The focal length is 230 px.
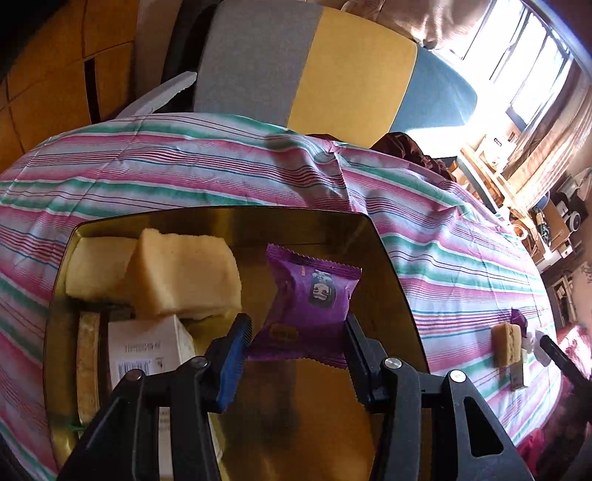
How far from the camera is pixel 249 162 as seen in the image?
28.5cm

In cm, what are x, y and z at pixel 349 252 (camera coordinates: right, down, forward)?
(5.6, -0.7, 22.8)

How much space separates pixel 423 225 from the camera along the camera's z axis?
0.32m

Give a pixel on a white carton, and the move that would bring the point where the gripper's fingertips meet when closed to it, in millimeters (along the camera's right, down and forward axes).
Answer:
(148, 346), offset (-84, 15, -26)

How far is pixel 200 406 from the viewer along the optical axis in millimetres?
54

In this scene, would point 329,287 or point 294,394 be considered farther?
point 294,394

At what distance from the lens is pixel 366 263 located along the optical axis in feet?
0.67

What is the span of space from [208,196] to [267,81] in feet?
2.15

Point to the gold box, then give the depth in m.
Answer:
(385, 261), 0.181 m

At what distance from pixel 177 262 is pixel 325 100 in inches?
31.17

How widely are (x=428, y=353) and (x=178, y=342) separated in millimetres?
230

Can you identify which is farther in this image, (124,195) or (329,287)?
(124,195)

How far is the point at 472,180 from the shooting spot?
683 mm

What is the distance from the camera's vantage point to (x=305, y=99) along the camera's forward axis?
2.149 feet

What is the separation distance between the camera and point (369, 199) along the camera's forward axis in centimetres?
31.9

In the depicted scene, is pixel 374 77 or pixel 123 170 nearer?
pixel 123 170

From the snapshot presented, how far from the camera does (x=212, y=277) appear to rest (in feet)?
0.48

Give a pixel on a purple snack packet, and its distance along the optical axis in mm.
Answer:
(309,307), 105 mm

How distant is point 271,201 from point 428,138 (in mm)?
877

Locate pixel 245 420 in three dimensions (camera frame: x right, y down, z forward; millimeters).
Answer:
(-37, 121, 137)
